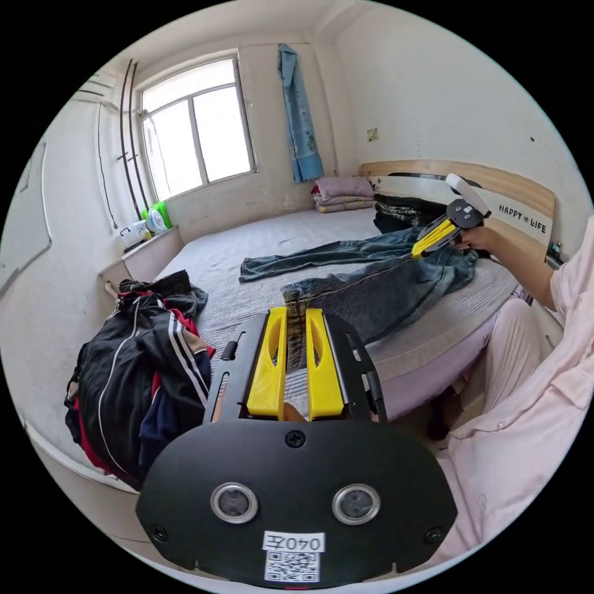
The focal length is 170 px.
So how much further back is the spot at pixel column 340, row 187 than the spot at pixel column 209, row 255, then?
43 centimeters
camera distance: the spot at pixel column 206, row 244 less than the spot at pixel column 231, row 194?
yes
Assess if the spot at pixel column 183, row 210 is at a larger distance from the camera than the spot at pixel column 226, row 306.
yes
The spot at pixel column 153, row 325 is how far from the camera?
38 centimeters
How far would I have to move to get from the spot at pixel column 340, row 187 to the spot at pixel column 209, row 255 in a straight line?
155 centimeters
